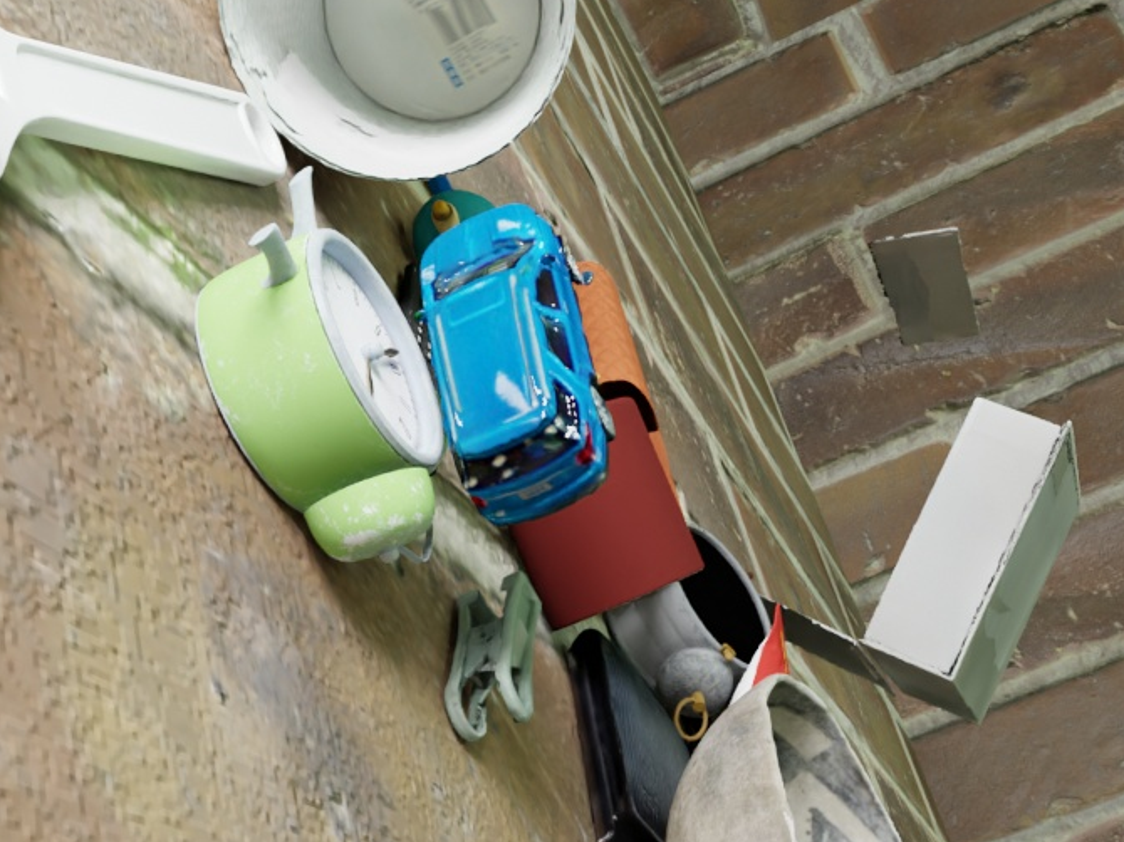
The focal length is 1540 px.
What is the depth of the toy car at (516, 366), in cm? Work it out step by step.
Edge pixels: (483, 210), (550, 514)
Physical size across the view ≈ 10.0 cm
Size in pixels = √((550 - 483)² + (514 - 210)²) = 311 px
Distance from the camera = focal length × physical size / size in pixels = 1540 × 10.0 / 311 = 49.5 cm
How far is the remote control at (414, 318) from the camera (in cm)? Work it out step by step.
Edge pixels: (404, 265), (436, 467)
Physical size across the view ≈ 8.5 cm
Size in pixels = √((436 - 404)² + (467 - 265)²) = 205 px
Distance from the camera = focal length × physical size / size in pixels = 1540 × 8.5 / 205 = 63.9 cm
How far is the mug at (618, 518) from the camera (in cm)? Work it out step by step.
Edge pixels: (610, 400), (686, 579)
Physical size across the view ≈ 8.8 cm
Size in pixels = √((686 - 610)² + (579 - 400)²) = 194 px
Distance from the camera = focal length × physical size / size in pixels = 1540 × 8.8 / 194 = 69.9 cm
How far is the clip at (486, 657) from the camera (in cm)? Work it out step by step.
Edge pixels: (479, 591), (466, 742)
Physical size across the view ≈ 5.3 cm
Size in pixels = √((479 - 466)² + (742 - 591)²) = 152 px
Distance from the camera = focal length × physical size / size in pixels = 1540 × 5.3 / 152 = 53.7 cm
